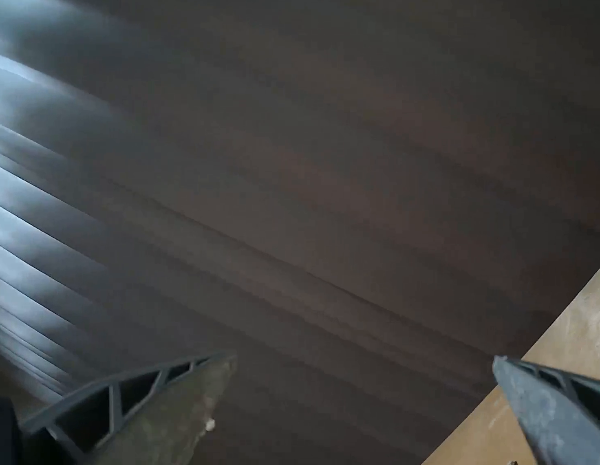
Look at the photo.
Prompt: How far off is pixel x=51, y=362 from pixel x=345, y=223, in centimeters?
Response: Roughly 179.0 centimeters.

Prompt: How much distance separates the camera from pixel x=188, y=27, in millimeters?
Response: I'd say 926 millimeters.

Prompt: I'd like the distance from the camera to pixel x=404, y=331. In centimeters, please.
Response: 110.3 centimeters, roughly.

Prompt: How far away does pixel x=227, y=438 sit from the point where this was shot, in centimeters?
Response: Looks like 167.8 centimeters.

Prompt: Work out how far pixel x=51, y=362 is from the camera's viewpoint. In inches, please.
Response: Around 77.1 inches.

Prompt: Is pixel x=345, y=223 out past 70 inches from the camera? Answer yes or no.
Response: No

